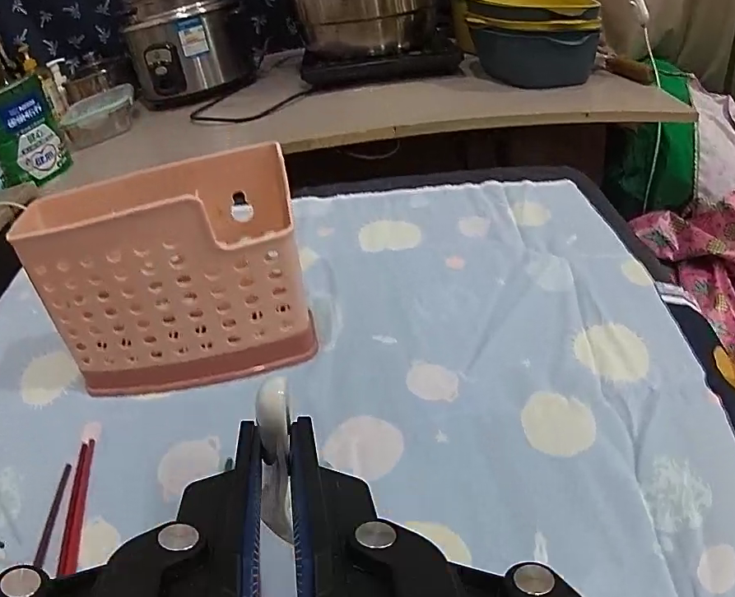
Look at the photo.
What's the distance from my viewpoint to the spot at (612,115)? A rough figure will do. 654 millimetres
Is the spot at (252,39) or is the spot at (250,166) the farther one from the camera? The spot at (252,39)
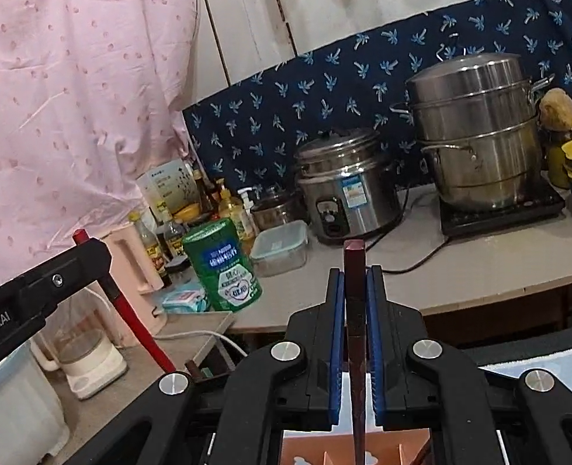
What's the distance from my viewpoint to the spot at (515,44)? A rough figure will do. 779 millimetres
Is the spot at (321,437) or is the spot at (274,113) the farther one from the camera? The spot at (274,113)
